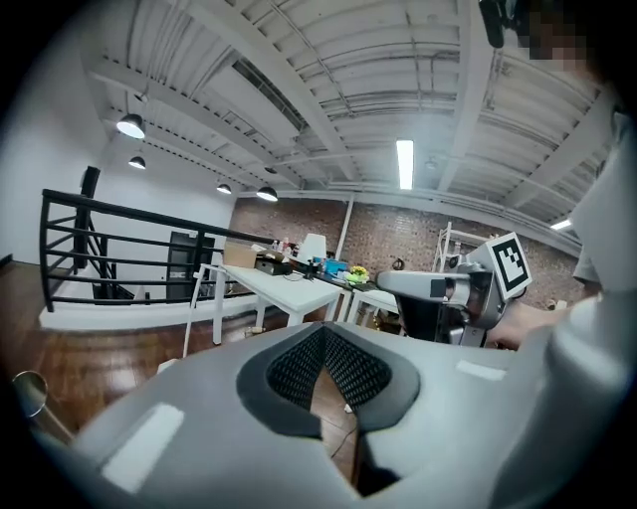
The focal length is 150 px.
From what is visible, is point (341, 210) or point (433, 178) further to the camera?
point (341, 210)

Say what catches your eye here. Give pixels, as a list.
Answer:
- trash can (27, 395)
- white dustpan (191, 321)

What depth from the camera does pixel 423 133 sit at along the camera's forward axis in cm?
162.4

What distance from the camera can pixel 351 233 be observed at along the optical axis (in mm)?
3712

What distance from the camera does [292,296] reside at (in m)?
0.741

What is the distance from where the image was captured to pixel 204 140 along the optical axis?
9.338 feet

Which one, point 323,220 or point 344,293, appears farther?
point 323,220

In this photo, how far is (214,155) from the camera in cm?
360.2

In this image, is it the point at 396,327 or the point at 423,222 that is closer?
the point at 396,327

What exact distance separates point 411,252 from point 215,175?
7402mm

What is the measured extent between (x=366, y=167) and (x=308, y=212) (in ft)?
6.817

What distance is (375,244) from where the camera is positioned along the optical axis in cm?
342.1

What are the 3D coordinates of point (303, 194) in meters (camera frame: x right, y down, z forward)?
(-0.506, -1.766, 4.547)

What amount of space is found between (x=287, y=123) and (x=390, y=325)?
3.673 meters

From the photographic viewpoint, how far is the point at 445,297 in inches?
5.04

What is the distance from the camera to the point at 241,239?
1614 mm

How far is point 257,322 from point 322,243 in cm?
115.7

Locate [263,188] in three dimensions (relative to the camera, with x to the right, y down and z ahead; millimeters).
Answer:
(-1319, -1469, 3290)
